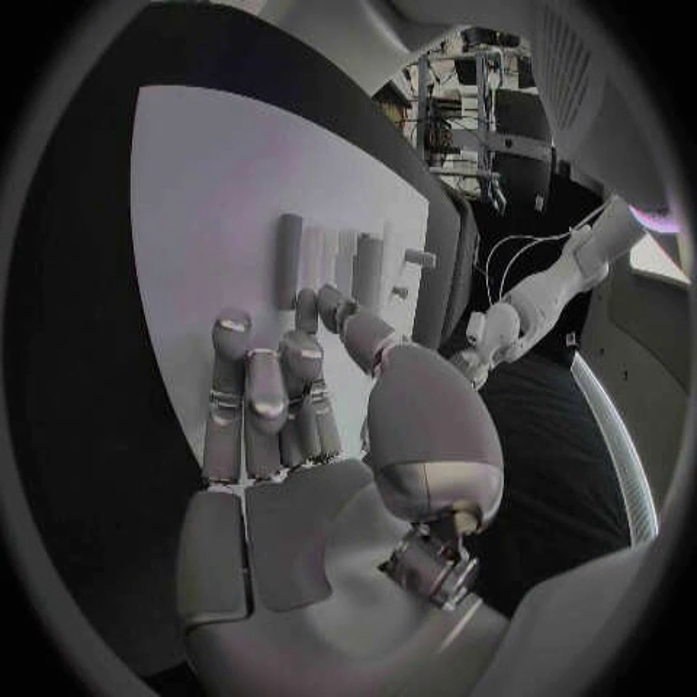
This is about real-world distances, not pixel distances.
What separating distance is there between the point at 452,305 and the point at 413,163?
854 millimetres

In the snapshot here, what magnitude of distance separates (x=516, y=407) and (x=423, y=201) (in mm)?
1697

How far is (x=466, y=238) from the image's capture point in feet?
2.773

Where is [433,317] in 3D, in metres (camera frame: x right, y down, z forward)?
(0.249, -0.066, 0.506)

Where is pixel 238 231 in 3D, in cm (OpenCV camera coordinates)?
(-6.1, -5.4, 9.6)

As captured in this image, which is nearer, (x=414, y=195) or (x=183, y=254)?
(x=183, y=254)

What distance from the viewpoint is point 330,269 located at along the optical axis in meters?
0.158

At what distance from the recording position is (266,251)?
0.373 ft

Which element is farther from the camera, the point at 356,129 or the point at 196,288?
the point at 356,129

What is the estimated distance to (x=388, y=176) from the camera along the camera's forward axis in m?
0.186

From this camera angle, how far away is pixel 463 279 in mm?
1030

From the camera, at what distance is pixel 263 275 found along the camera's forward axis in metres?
0.117

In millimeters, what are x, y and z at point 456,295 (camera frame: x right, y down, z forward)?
(597, -219, 918)

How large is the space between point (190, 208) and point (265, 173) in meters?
0.047

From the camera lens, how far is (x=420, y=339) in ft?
1.446

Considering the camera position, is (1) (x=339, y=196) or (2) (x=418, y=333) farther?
(2) (x=418, y=333)

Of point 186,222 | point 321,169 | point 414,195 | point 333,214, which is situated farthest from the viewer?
point 414,195

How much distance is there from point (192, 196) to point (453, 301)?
43.03 inches

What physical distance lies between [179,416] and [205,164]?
0.118 m

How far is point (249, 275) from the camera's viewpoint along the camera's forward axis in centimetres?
10.9

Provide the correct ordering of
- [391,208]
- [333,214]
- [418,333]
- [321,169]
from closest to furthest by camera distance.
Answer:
[321,169], [333,214], [391,208], [418,333]

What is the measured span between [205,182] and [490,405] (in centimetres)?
178.6

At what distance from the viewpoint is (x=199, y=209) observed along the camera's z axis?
0.076 m
